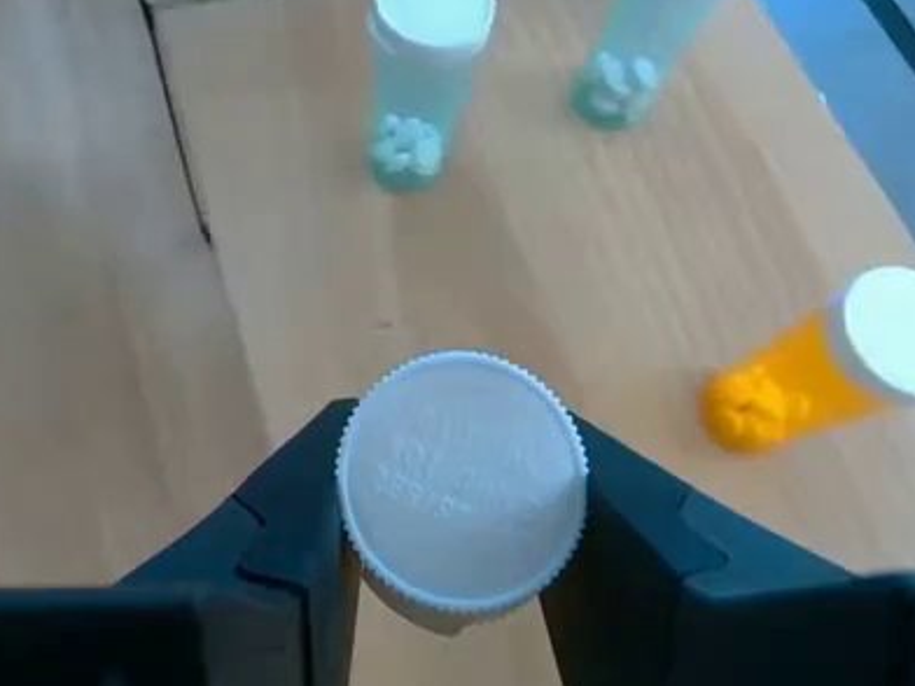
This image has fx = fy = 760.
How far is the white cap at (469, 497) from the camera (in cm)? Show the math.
Real size ≈ 2.7 cm
Edge pixels: (411, 362), (516, 607)
Size in the image = √((516 − 411)² + (607 − 362)²) = 267 px
Depth = focal length × real size / size in the image = 760 × 2.7 / 267 = 7.7 cm
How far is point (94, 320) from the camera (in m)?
0.35
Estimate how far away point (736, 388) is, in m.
0.18
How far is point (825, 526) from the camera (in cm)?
18.7
